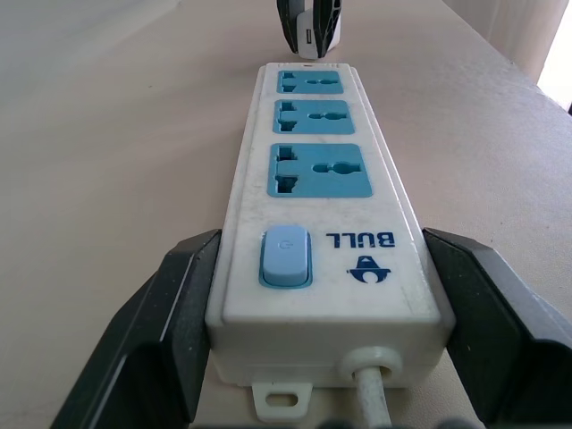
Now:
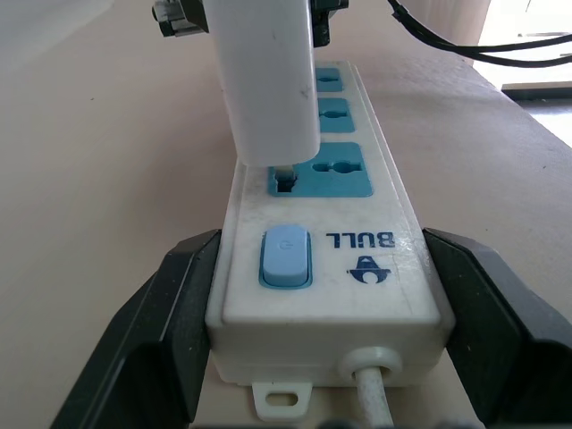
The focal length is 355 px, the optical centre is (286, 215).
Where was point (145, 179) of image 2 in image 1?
[209, 160]
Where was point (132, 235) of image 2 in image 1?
[196, 212]
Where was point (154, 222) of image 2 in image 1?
[217, 202]
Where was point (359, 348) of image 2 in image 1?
moved
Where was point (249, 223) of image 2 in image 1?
moved
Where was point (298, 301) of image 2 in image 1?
moved
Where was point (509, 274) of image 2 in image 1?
on the gripper
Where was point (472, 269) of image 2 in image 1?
on the gripper
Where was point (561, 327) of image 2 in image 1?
on the gripper
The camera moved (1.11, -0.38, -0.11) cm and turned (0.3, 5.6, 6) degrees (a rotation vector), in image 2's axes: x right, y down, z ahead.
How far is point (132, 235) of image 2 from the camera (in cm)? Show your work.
In image 1: (196, 212)
Lens distortion: small
Corrected for the turn = (196, 212) rotated by (-0.3, -5.6, -6) degrees = (158, 225)
Shift in x = 158 - 132 = 26 px
Pixels from centre = 158 - 286 = -128 px
Depth = (focal length * move right - pixels from centre * move ahead) / shift = (355 * 1.11 - (-128) * (-0.11)) / 26 = (394.05 - 14.08) / 26 = 379.97 / 26 = 14.6 cm
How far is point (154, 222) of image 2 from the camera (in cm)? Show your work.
In image 1: (217, 202)
Lens distortion: small
Corrected for the turn = (217, 202) rotated by (-0.3, -5.6, -6) degrees = (179, 213)
Shift in x = 179 - 154 = 25 px
Pixels from centre = 179 - 286 = -107 px
Depth = (focal length * move right - pixels from centre * move ahead) / shift = (355 * 1.11 - (-107) * (-0.11)) / 25 = (394.05 - 11.77) / 25 = 382.28 / 25 = 15.3 cm
